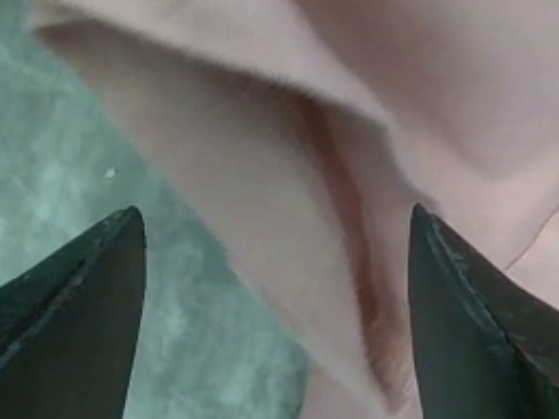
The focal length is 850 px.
How much distance separates the camera from point (514, 152)?
(A) 12 cm (B) 20 cm (C) 33 cm (D) 56 cm
(B) 20 cm
Tell me the distance between the camera and point (89, 402).
(A) 23 cm (B) 12 cm (C) 44 cm (D) 6 cm
(B) 12 cm
Does the camera see point (292, 65) at a greater distance than point (22, 104)?
(A) Yes (B) No
(B) No
